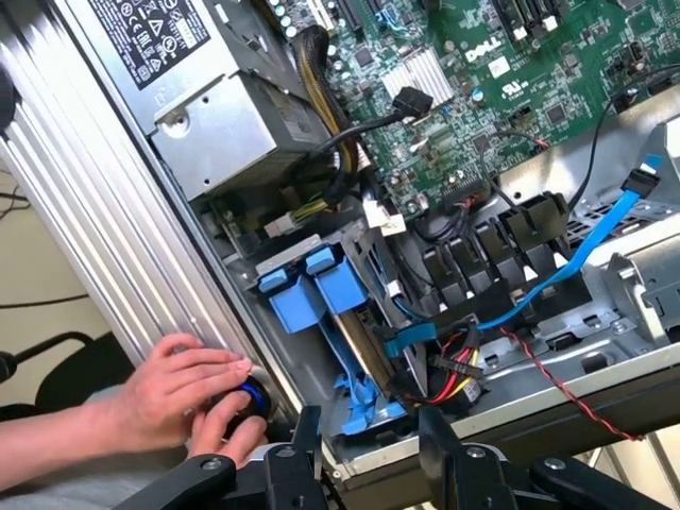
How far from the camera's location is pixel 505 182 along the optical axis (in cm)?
35.9

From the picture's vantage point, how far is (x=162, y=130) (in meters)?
0.233

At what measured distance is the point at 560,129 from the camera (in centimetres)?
32.9

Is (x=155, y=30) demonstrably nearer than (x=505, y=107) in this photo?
Yes

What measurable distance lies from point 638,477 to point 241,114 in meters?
0.497

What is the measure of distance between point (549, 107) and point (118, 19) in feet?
0.995

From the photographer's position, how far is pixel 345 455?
266 mm

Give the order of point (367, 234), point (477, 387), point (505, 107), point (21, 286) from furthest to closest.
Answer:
1. point (21, 286)
2. point (505, 107)
3. point (367, 234)
4. point (477, 387)

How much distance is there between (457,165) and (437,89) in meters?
0.063

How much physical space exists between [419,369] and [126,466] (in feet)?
1.349

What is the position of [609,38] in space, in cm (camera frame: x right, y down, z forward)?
(20.2, -16.5, 30.9)

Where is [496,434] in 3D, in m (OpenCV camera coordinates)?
(0.089, 0.098, 0.235)

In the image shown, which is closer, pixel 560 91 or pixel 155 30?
pixel 155 30

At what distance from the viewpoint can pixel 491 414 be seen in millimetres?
234

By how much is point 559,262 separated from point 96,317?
166.2 cm

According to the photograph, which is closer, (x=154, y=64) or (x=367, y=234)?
(x=154, y=64)

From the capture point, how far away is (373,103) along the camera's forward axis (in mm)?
349

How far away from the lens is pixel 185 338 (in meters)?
0.449

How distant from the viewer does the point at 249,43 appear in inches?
10.21

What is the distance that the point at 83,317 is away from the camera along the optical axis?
155.7cm

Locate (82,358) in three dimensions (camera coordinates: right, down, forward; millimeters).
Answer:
(-641, 246, 1034)

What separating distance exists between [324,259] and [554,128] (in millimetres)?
227

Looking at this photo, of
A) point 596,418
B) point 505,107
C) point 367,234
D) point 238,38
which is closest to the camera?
point 596,418
